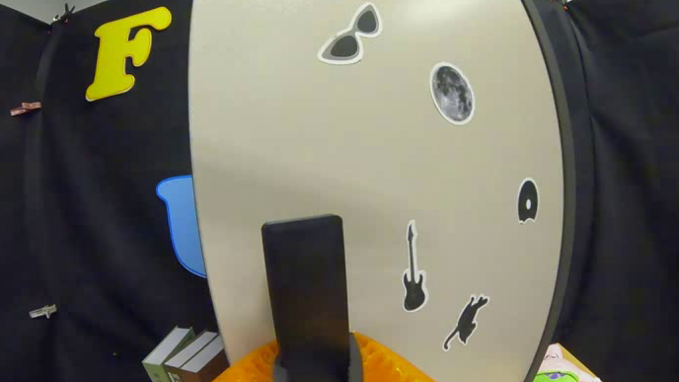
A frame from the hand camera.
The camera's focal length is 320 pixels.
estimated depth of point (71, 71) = 64.3 centimetres.
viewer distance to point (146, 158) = 68.5 centimetres.
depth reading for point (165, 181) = 68.7 centimetres.
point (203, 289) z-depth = 69.7 centimetres.
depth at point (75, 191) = 65.9 centimetres.
